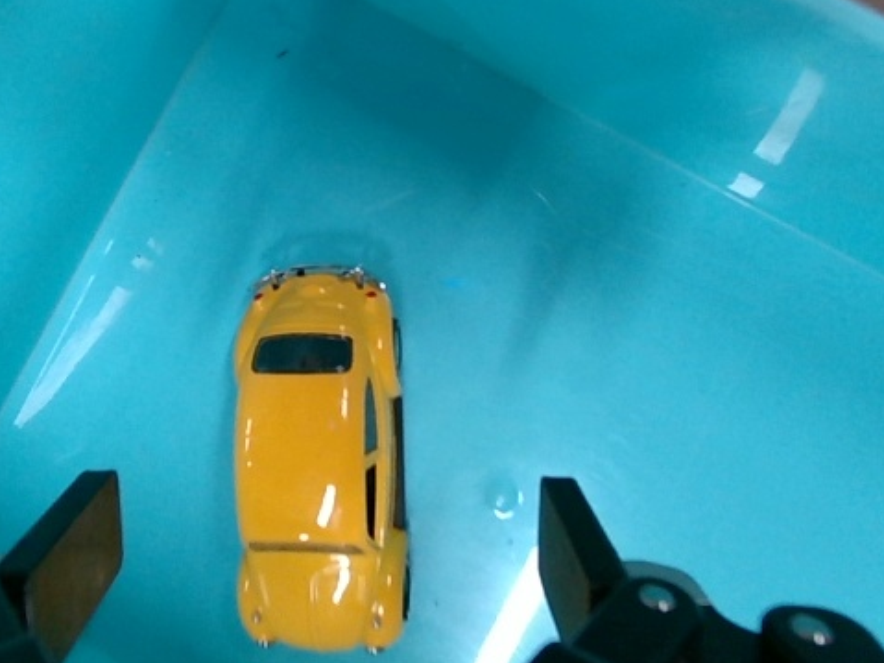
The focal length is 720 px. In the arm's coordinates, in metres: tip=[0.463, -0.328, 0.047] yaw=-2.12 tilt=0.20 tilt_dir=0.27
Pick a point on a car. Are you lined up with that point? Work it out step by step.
Car: pixel (322, 471)
Spot straight below the gripper: (352, 464)
Error right in the picture ≈ -0.008 m
Error up in the picture ≈ -0.002 m
Picture right, in the arm's axes = (cos(yaw), sin(yaw)) = (cos(-2.12), sin(-2.12)) = (-0.522, -0.853)
Picture up, in the arm's axes = (-sin(yaw), cos(yaw)) = (0.853, -0.522)
Move = error right * picture right + error up * picture up = -0.008 * (-0.522, -0.853) + (-0.002) * (0.853, -0.522) = (0.002, 0.008) m
New position = tip + move = (0.463, -0.328) + (0.002, 0.008) = (0.465, -0.320) m
Distance to move = sqrt(0.002^2 + 0.008^2) = 0.008 m
Lined up (within 0.02 m)? 0.008 < 0.02, so yes
